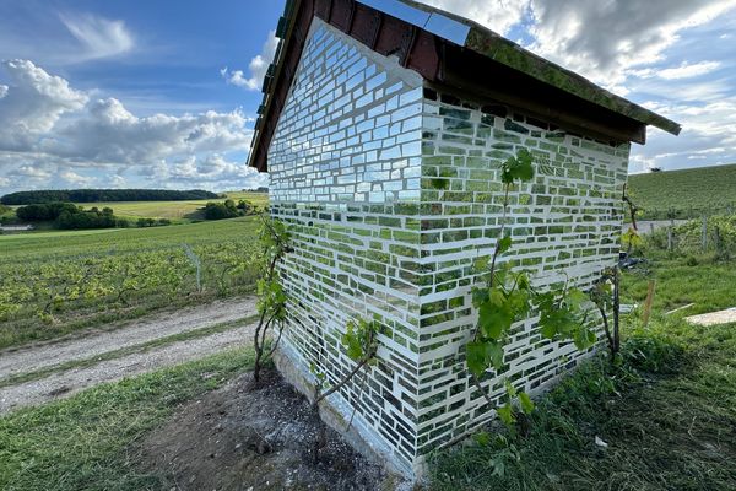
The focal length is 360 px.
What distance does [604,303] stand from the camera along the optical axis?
4594 mm

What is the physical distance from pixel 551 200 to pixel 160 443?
17.8ft

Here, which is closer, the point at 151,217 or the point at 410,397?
the point at 410,397

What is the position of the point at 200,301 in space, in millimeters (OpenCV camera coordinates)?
(-5765, 1922, 12273)

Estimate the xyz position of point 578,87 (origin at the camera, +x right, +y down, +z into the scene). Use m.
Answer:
(1.79, -1.34, 3.03)

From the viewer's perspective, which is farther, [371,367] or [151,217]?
[151,217]

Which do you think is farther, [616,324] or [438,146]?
[616,324]

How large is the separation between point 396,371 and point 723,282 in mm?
9729

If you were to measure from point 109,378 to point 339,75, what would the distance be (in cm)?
735

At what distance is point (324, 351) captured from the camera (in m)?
4.57

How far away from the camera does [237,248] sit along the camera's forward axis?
20688 millimetres

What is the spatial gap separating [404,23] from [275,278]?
3937mm

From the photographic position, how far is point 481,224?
3.19m

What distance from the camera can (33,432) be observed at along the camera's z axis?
4.95 m

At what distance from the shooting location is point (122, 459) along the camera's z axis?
419 cm

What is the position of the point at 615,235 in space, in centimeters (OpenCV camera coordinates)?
(323, -14, 466)

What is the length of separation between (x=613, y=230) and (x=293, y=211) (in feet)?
14.2

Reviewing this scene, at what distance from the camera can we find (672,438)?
10.9 feet

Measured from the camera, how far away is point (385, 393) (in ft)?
11.2

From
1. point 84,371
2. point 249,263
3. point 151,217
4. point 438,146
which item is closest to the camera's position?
point 438,146

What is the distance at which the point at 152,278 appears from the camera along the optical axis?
13148mm

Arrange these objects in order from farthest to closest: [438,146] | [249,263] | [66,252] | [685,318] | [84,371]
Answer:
[66,252] > [249,263] > [84,371] > [685,318] > [438,146]

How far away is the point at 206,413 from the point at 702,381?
20.3 feet
